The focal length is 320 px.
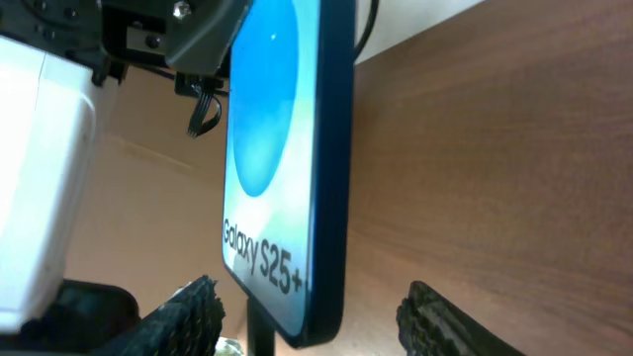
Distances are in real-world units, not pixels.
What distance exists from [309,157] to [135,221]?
861 millimetres

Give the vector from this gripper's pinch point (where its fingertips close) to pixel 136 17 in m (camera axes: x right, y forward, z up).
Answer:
(-0.082, 0.053, 0.109)

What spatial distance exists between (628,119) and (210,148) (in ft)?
2.565

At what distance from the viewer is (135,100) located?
2.548 feet

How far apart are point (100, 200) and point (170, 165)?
0.581 feet

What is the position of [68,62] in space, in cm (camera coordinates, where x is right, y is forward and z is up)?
(-14.6, 18.9, 6.8)

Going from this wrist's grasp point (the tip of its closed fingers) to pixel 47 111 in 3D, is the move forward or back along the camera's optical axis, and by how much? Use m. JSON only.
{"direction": "forward", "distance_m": 0.099}

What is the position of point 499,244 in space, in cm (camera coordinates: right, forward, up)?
(19.9, 34.0, -7.2)

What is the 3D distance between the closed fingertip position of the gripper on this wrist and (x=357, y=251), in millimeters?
472

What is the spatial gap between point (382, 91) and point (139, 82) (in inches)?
22.83

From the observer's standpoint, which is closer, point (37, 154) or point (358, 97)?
point (37, 154)

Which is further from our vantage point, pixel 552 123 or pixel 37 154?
pixel 552 123

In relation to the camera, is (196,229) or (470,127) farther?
(196,229)

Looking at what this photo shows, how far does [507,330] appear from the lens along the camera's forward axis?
301 mm

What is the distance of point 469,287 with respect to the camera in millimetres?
352

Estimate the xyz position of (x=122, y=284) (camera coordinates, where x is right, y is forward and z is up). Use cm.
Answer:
(-47.2, 78.5, -26.5)

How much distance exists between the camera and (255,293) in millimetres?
80

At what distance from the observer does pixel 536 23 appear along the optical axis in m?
0.408

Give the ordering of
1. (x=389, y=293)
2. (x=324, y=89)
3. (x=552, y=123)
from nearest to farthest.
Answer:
(x=324, y=89) → (x=552, y=123) → (x=389, y=293)

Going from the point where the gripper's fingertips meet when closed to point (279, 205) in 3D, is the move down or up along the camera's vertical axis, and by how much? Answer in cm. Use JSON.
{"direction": "up", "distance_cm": 2.9}

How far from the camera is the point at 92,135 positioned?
21.6cm

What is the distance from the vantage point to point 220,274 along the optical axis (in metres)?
0.865

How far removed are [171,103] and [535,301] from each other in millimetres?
814

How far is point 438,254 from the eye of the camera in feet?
1.326

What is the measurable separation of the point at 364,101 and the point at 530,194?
1.547 ft

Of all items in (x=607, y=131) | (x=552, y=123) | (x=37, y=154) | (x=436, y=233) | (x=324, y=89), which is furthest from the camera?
(x=436, y=233)

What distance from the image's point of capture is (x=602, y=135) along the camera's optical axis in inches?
11.64
